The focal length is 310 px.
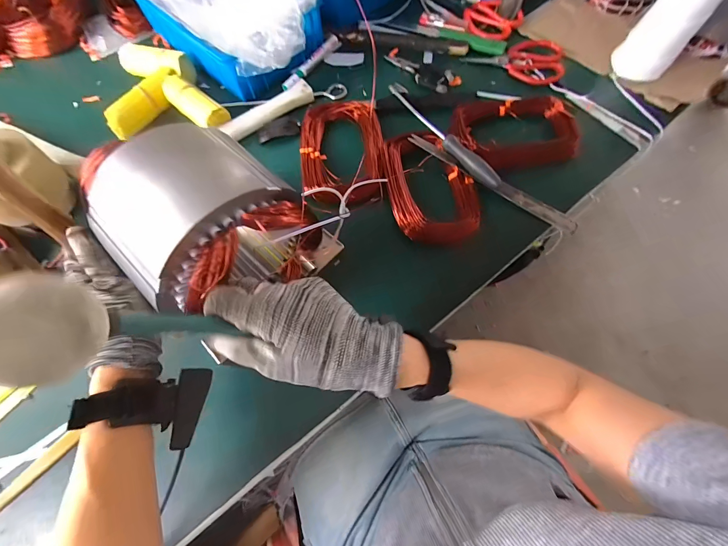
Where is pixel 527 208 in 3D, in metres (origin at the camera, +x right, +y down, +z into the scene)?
(0.221, -0.087, 0.425)

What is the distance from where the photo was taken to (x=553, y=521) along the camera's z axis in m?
0.21

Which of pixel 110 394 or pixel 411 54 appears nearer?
pixel 110 394

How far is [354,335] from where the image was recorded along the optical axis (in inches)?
9.04

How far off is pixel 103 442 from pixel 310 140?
41.3 cm

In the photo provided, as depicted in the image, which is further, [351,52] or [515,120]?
[351,52]

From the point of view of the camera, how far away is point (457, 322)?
41.05 inches

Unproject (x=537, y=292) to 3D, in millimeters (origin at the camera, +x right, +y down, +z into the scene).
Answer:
(620, 70, 1126)

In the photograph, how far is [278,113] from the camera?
0.49 meters

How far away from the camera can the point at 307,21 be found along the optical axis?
50.2 centimetres

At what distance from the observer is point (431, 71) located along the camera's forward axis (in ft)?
1.69

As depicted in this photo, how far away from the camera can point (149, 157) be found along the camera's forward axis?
0.26m

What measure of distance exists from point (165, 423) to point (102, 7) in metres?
0.78

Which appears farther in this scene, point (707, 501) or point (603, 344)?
point (603, 344)

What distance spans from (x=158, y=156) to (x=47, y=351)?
0.19 m

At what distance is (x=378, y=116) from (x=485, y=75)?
0.659 ft

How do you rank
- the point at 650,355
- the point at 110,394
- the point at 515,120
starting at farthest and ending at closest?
1. the point at 650,355
2. the point at 515,120
3. the point at 110,394

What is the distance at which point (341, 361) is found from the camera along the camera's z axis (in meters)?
0.22

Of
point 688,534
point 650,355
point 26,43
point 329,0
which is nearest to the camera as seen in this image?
point 688,534

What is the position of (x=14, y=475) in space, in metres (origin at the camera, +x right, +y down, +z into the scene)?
(-0.369, 0.214, 0.332)

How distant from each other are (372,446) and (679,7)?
0.73 m

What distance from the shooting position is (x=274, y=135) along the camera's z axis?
19.30 inches

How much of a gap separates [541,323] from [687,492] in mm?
1092
